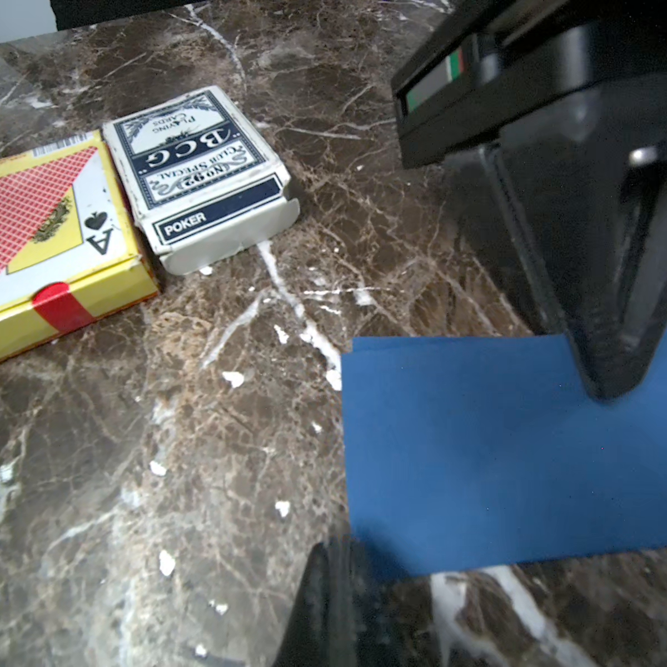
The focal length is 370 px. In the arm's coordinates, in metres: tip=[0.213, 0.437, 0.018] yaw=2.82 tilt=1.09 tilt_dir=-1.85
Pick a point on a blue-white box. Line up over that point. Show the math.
Blue-white box: at (197, 173)
Spot straight below the gripper: (337, 561)
Offset right in the image ≈ -0.060 m
Offset up in the image ≈ 0.139 m
Image right, in the arm's axes = (cos(yaw), sin(yaw)) = (cos(2.82), sin(2.82)) = (-0.949, 0.316)
Image up, in the arm's axes = (-sin(yaw), cos(yaw)) = (-0.316, -0.949)
Move = offset right · image right + offset up · image up = -0.060 · (-0.949, 0.316) + 0.139 · (-0.316, -0.949) = (0.013, -0.151) m
Goal = tip + move = (0.213, 0.437) + (0.013, -0.151) = (0.226, 0.286) m
Length of the move = √(0.013² + (-0.151)²) = 0.152 m
Lined up before moving (within 0.02 m)? 0.152 ≥ 0.02, so no
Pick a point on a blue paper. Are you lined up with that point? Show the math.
Blue paper: at (554, 461)
Spot straight below the gripper: (337, 561)
Offset right in the image ≈ 0.064 m
Offset up in the image ≈ 0.023 m
Image right, in the arm's axes = (cos(yaw), sin(yaw)) = (cos(2.82), sin(2.82)) = (-0.949, 0.316)
Image up, in the arm's axes = (-sin(yaw), cos(yaw)) = (-0.316, -0.949)
Move = offset right · image right + offset up · image up = 0.064 · (-0.949, 0.316) + 0.023 · (-0.316, -0.949) = (-0.068, -0.002) m
Goal = tip + move = (0.213, 0.437) + (-0.068, -0.002) = (0.145, 0.435) m
Length of the move = √((-0.068)² + (-0.002)²) = 0.068 m
Lined up (within 0.02 m)? 0.068 ≥ 0.02, so no
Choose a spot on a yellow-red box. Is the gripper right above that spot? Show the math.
Yellow-red box: at (35, 242)
Spot straight below the gripper: (337, 561)
Offset right in the image ≈ -0.120 m
Offset up in the image ≈ 0.102 m
Image right, in the arm's axes = (cos(yaw), sin(yaw)) = (cos(2.82), sin(2.82)) = (-0.949, 0.316)
Image up, in the arm's axes = (-sin(yaw), cos(yaw)) = (-0.316, -0.949)
Move = offset right · image right + offset up · image up = -0.120 · (-0.949, 0.316) + 0.102 · (-0.316, -0.949) = (0.082, -0.135) m
Goal = tip + move = (0.213, 0.437) + (0.082, -0.135) = (0.295, 0.302) m
Length of the move = √(0.082² + (-0.135)²) = 0.158 m
Lined up (within 0.02 m)? 0.158 ≥ 0.02, so no
